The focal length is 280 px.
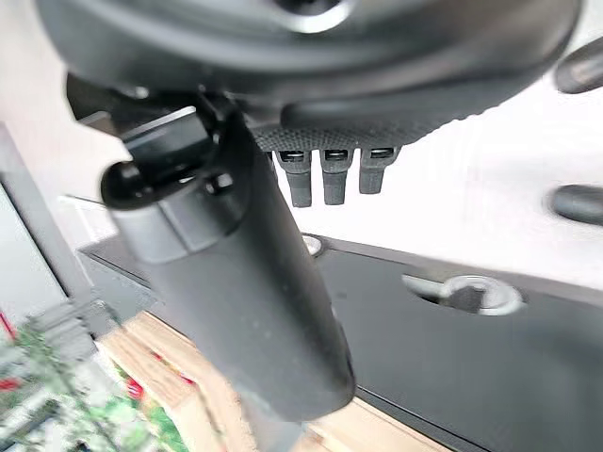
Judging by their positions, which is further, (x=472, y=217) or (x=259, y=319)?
(x=472, y=217)

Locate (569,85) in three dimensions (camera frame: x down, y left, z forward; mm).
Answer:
(-237, -427, 441)

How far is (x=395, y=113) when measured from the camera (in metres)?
0.064

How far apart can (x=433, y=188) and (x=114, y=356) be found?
919mm

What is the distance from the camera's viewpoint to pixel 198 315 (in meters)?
0.069

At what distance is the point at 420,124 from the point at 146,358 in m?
0.871

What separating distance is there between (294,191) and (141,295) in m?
0.890

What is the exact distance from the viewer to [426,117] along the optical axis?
66mm

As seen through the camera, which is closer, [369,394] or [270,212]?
[270,212]

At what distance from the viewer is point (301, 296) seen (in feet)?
0.259

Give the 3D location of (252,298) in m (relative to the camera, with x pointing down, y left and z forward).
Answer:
(0.016, 0.011, 0.068)

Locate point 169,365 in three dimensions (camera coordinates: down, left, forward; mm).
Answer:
(328, 327, 710)

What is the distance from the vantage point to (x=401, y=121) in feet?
0.228

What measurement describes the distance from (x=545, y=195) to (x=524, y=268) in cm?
16.2

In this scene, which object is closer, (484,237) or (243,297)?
(243,297)

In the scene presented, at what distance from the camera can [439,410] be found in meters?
0.395

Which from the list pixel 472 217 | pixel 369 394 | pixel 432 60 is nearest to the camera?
pixel 432 60

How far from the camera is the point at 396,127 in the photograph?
0.242ft

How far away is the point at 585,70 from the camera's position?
1.362 ft

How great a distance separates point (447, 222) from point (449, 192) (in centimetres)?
7.1

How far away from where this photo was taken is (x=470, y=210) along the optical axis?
2.002 ft

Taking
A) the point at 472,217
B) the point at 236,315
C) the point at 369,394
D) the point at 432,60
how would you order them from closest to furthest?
the point at 432,60 < the point at 236,315 < the point at 369,394 < the point at 472,217

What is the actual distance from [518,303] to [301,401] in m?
0.609
